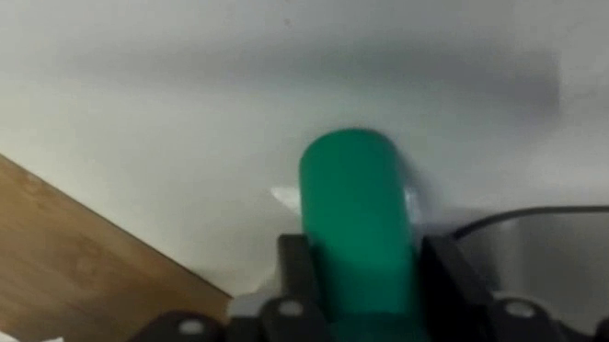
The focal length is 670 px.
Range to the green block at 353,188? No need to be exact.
~18 centimetres
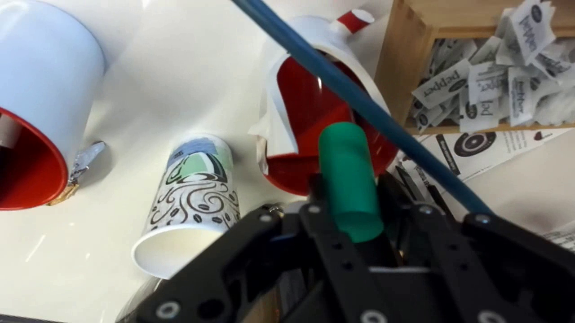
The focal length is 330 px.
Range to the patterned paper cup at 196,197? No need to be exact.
~26 centimetres
